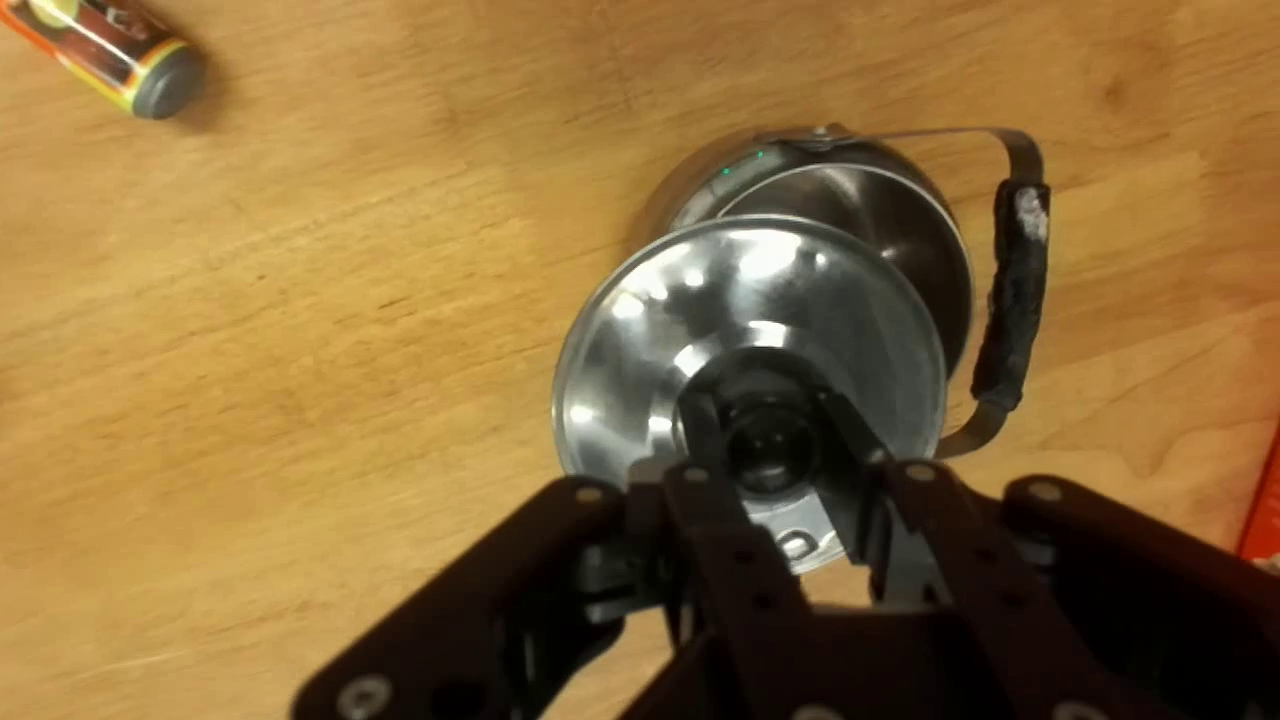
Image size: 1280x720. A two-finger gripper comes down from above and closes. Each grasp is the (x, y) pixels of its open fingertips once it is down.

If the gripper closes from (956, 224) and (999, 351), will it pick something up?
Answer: No

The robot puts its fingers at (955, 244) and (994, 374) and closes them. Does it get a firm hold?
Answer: No

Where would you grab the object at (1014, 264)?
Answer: [[890, 371], [1055, 271]]

